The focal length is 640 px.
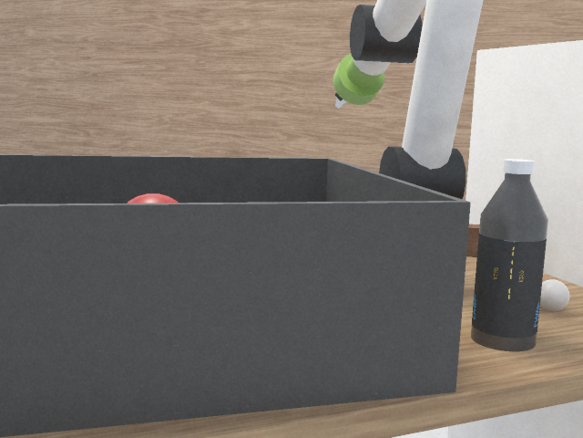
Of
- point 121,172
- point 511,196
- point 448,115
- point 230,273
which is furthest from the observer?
point 121,172

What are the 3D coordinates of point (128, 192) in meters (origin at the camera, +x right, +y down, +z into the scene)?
(-0.212, -0.035, 0.852)

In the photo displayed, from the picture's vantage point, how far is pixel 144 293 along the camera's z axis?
19.03 inches

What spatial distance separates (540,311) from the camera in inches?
31.27

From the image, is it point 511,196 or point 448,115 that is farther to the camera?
point 448,115

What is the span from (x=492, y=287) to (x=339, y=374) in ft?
0.71

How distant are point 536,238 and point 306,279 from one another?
271 mm

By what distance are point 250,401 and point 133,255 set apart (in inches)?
5.98

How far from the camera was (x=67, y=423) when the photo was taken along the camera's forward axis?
48.8 centimetres

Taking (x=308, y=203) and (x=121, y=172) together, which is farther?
(x=121, y=172)

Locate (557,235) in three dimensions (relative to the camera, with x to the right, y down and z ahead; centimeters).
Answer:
(40.7, 2.6, 97.1)

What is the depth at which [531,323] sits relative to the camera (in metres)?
0.66

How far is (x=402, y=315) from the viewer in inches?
21.15

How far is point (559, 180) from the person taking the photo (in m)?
0.96

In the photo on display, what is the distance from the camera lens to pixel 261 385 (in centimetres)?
51.9

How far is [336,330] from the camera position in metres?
0.53

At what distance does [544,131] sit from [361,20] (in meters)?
0.33

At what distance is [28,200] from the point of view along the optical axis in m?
0.82

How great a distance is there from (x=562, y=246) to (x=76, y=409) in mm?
749

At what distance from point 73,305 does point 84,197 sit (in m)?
0.39

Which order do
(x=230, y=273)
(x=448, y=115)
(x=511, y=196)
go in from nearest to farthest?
(x=230, y=273) → (x=511, y=196) → (x=448, y=115)

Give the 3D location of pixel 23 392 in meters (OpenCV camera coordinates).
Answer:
(-0.194, 0.126, 0.476)
